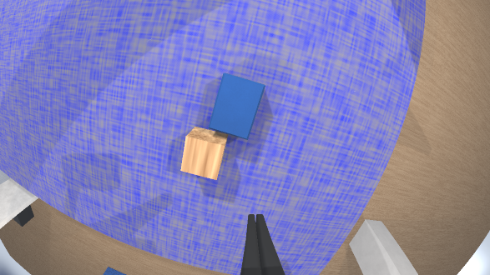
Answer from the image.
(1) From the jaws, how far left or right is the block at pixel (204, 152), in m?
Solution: 0.032 m to the left, roughly.
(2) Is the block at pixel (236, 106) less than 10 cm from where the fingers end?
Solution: yes
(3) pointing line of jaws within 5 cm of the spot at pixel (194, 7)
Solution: no
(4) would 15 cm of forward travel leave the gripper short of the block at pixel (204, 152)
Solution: no
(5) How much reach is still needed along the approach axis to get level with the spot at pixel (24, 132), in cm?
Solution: 10.8 cm forward.
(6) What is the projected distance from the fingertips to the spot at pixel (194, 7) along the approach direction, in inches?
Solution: It's 3.7 in.
